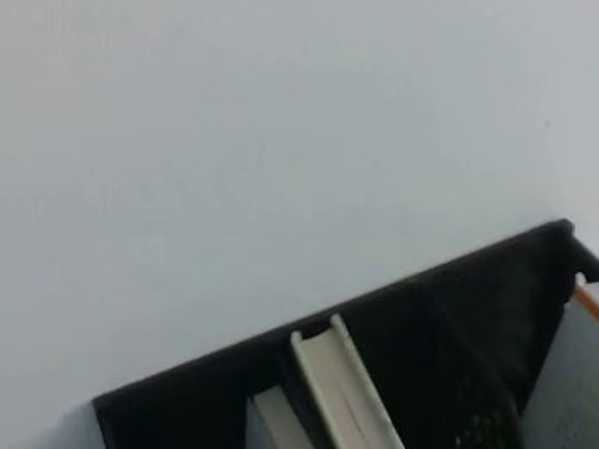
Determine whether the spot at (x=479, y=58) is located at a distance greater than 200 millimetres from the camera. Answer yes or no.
yes
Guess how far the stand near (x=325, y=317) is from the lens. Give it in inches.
18.3 inches or so.
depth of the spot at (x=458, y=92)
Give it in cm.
That's 42.5 centimetres.
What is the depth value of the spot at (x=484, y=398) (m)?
It's 0.465 metres away.
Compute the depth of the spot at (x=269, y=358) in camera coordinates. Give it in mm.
462 millimetres.
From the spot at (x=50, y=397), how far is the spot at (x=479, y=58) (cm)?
About 22.8 centimetres apart.
